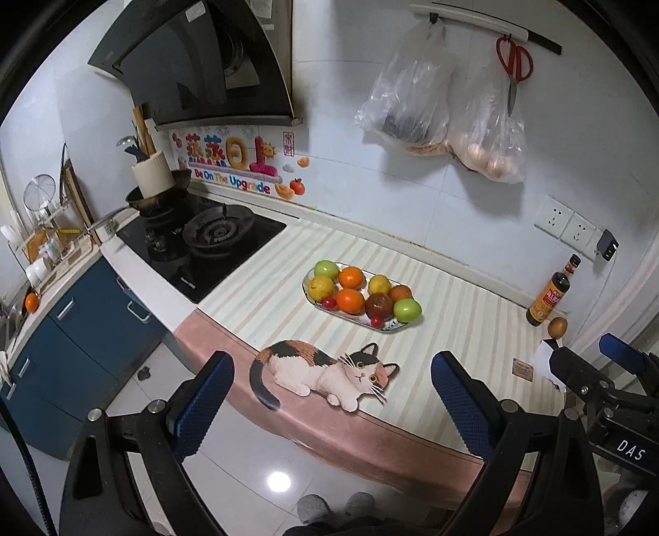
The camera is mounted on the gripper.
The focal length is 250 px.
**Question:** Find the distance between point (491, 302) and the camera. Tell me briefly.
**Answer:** About 0.631 metres.

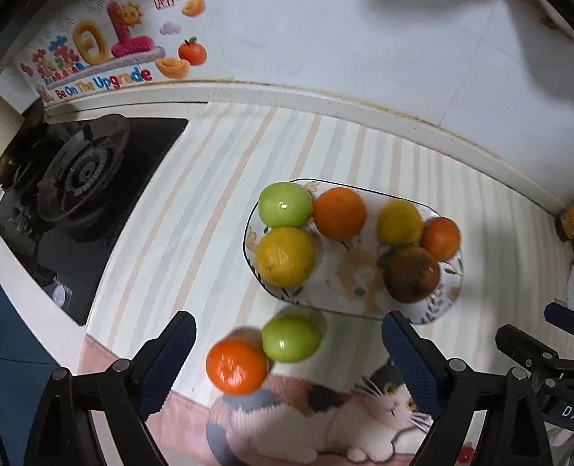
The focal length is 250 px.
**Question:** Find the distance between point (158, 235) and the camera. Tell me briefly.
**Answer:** About 0.318 metres.

